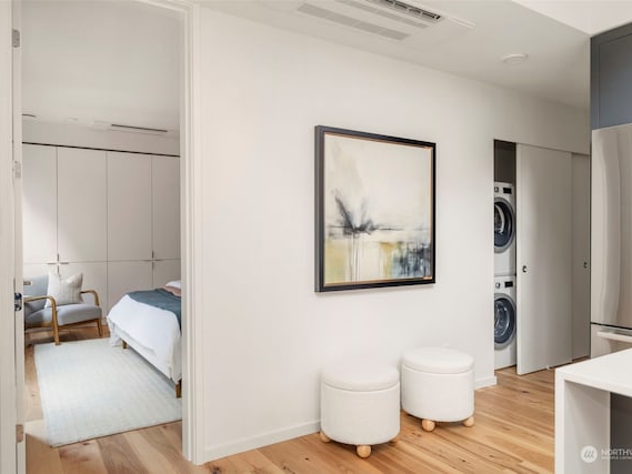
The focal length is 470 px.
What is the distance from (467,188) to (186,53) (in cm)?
228

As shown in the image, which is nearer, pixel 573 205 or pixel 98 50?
pixel 98 50

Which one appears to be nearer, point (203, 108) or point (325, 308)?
point (203, 108)

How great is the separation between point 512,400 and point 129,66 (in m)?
3.97

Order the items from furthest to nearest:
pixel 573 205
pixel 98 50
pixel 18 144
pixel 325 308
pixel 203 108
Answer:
pixel 573 205 > pixel 98 50 > pixel 325 308 > pixel 203 108 > pixel 18 144

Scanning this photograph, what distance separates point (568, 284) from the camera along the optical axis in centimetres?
445

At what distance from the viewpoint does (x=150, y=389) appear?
3.64 m

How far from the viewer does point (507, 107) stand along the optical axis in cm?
394

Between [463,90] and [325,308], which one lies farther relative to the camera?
[463,90]

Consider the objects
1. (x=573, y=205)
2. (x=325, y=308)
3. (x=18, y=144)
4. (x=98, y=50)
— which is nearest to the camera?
(x=18, y=144)

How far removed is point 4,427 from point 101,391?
1.82 m

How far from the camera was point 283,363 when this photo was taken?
9.12ft

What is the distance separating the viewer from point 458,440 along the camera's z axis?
9.20ft

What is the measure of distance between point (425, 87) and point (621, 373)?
265 cm

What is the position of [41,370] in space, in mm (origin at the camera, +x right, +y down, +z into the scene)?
(-2433, 1182, 4156)

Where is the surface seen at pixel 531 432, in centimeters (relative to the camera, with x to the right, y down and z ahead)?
(131, 119, 291)

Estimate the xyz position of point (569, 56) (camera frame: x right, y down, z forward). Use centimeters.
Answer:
(170, -121, 321)

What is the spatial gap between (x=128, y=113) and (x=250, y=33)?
10.9ft

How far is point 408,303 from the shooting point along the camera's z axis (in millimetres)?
3348

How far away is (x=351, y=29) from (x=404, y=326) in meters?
1.97

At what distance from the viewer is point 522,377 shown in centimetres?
401

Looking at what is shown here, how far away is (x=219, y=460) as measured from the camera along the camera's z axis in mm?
2528

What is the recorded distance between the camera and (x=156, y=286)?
6652mm
